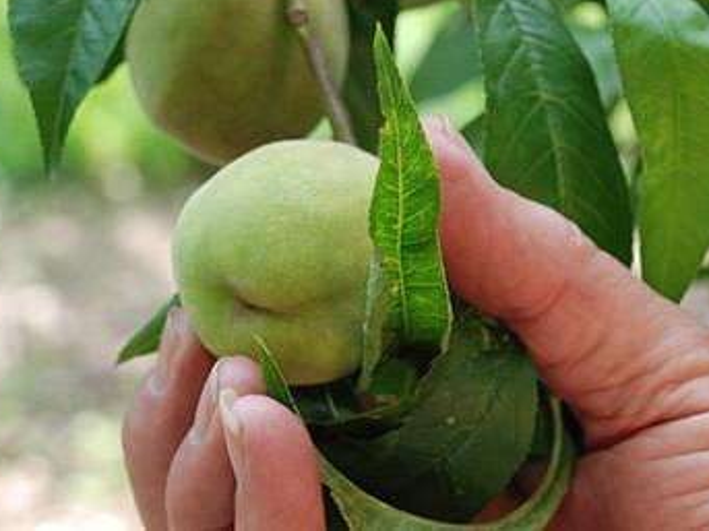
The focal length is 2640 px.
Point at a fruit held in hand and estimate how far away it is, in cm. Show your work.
Pixel: (282, 257)
Opposite edges: (286, 379), (292, 141)
Apparent size = sqrt((292 - 286)**2 + (379 - 141)**2) = 238 px
True size ~ 4.5 cm
Distance = focal length * true size / apparent size = 2640 * 4.5 / 238 = 49.9 cm
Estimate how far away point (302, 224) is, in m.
0.497
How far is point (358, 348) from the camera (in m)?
0.504
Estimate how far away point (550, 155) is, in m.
0.543
